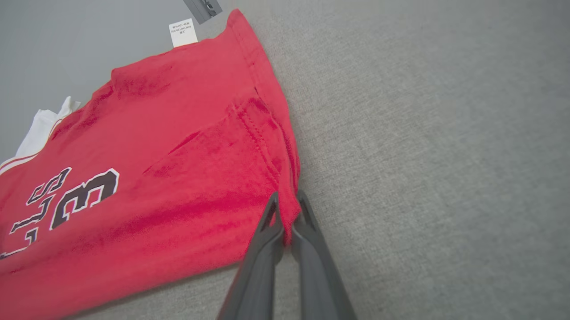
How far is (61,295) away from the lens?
0.419 ft

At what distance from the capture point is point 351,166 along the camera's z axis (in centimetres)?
10.7

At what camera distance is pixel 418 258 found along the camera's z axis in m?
0.08

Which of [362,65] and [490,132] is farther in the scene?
[362,65]

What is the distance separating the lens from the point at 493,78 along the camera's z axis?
10.4 cm

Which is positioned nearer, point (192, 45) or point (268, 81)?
point (268, 81)

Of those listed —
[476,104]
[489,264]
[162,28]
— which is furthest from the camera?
[162,28]

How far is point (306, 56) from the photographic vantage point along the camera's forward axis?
0.16 metres

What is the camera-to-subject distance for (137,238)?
0.13 metres

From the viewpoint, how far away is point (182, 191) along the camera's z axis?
0.13 m

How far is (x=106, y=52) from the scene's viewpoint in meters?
0.56

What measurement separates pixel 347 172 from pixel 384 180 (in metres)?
0.02

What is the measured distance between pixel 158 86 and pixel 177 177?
130 mm

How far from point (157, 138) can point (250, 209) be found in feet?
0.37

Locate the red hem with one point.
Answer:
(289,209)

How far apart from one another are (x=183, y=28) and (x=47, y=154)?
0.21 meters

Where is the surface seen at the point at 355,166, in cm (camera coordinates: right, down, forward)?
(3.4, -0.5, 10.6)

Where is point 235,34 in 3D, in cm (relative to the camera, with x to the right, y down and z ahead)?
(-4.6, -13.5, 20.4)
